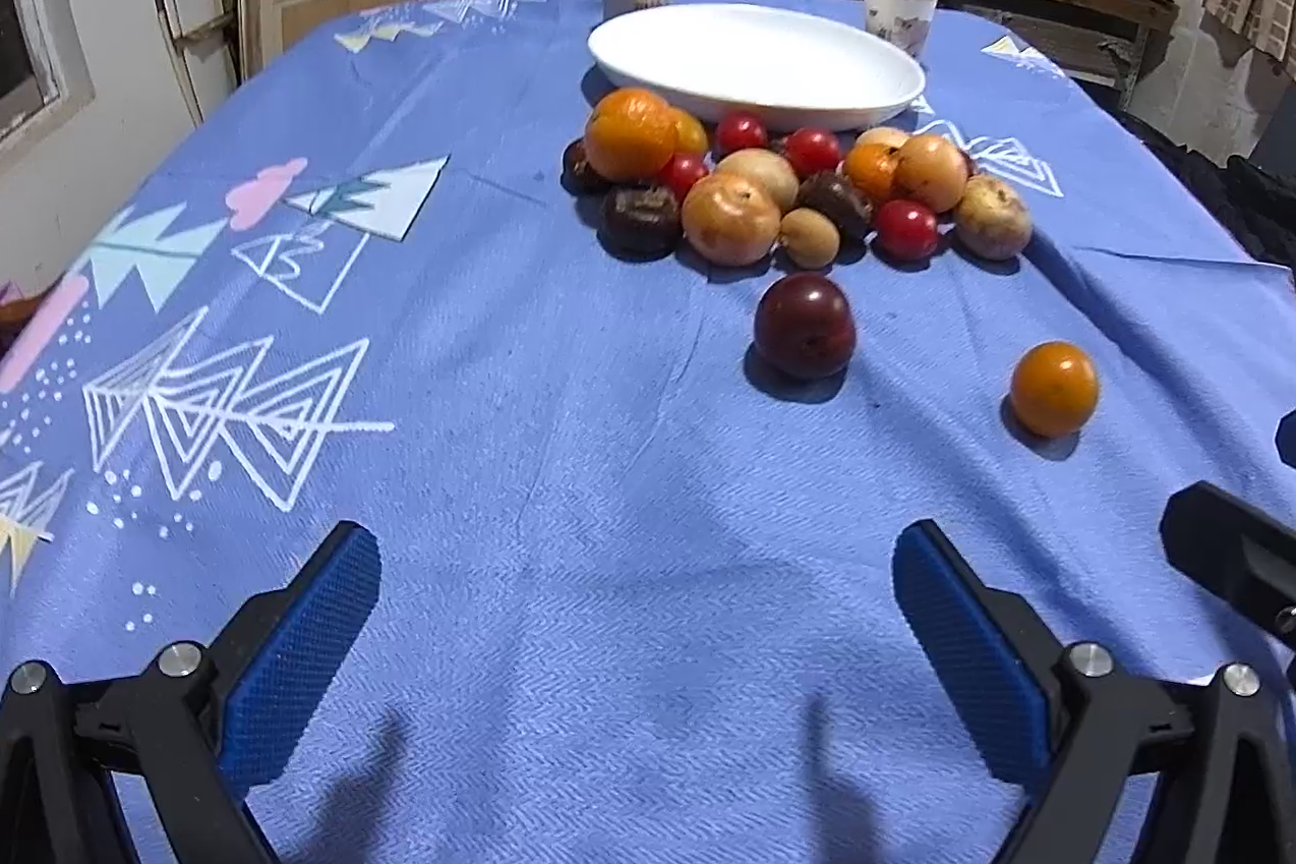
The gripper is over the small orange fruit at [630, 135] and must go to the paper cup. Which way across the image should it move, right or left?
1. left
2. right
Answer: 2
Counting pixel columns from the left edge, does the paper cup sit in a lower-numbered column than the small orange fruit at [630, 135]?
1. yes
2. no
Answer: 2
In a depth map where nearer surfaces are rendered brighter, which of the paper cup or the small orange fruit at [630, 135] would appear darker?
1. the small orange fruit
2. the paper cup
Answer: 2
